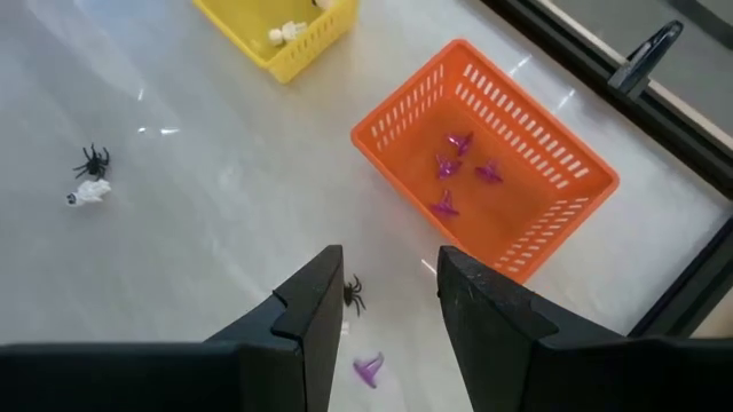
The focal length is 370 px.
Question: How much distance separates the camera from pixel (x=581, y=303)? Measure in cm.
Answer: approx. 28.7 cm

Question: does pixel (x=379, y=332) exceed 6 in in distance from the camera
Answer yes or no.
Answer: yes

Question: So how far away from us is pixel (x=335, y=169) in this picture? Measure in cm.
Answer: approx. 31.7 cm

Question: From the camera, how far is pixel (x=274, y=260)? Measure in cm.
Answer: approx. 30.5 cm

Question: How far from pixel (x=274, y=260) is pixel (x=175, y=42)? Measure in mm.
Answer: approx. 227 mm

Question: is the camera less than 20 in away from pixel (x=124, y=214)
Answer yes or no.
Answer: yes

